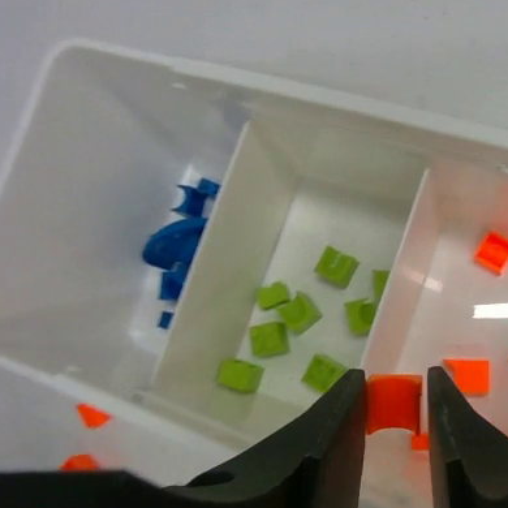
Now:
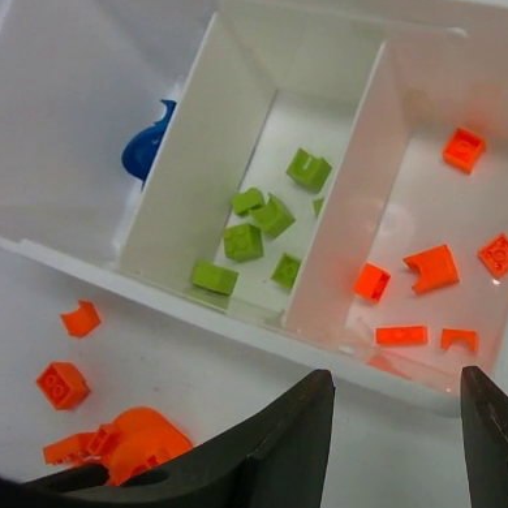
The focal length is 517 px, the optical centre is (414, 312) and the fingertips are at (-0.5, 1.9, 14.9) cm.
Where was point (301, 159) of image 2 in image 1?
[329, 257]
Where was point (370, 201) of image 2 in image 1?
[408, 306]
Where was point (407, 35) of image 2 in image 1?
[450, 162]
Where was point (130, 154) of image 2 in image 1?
[151, 247]
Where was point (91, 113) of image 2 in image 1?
[107, 207]
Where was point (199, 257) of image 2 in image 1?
[225, 355]
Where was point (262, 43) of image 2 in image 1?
[291, 144]
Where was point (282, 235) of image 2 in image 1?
[308, 330]
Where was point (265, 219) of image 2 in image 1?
[292, 317]
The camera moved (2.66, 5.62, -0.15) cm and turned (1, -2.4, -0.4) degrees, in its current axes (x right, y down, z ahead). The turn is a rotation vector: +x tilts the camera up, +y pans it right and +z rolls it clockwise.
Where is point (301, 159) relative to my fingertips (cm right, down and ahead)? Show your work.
Same point in image 1: (329, 257)
Lens distortion: small
With the camera's turn undone = (329, 257) rotated by (-1, 2.4, 0.4) degrees = (352, 266)
Parallax in y = 266 − 159 = 107 px
Pixels from centre = 266 − 312 = -46 px
Depth = (focal length × move down − pixels from centre × move ahead) / parallax = (517 × 5.62 − (-46) × (-0.15)) / 107 = (2905.54 − 6.9) / 107 = 2898.64 / 107 = 27.1 cm
Right of the camera = (x − centre x) × depth / focal length = (301 − 414) × 27.1 / 517 = -5.9 cm
Down from the camera = (y − centre y) × depth / focal length = (159 − 312) × 27.1 / 517 = -8.0 cm
Offset = (right, down, depth) − fingertips = (-5.9, -8.0, 27.1) − (-0.5, 1.9, 14.9) = (-5.4, -9.9, 12.2) cm
Would the fingertips close on that exact spot? no
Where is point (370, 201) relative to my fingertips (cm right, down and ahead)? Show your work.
Same point in image 1: (408, 306)
Lens distortion: small
With the camera's turn undone = (408, 306) rotated by (-1, 2.4, 0.4) degrees = (430, 315)
Parallax in y = 315 − 201 = 114 px
Pixels from centre = 315 − 312 = 3 px
Depth = (focal length × move down − pixels from centre × move ahead) / parallax = (517 × 5.62 − 3 × (-0.15)) / 114 = (2905.54 − (-0.45)) / 114 = 2905.99 / 114 = 25.5 cm
Right of the camera = (x − centre x) × depth / focal length = (370 − 414) × 25.5 / 517 = -2.2 cm
Down from the camera = (y − centre y) × depth / focal length = (201 − 312) × 25.5 / 517 = -5.5 cm
Offset = (right, down, depth) − fingertips = (-2.2, -5.5, 25.5) − (-0.5, 1.9, 14.9) = (-1.7, -7.4, 10.6) cm
Would the fingertips close on that exact spot? no
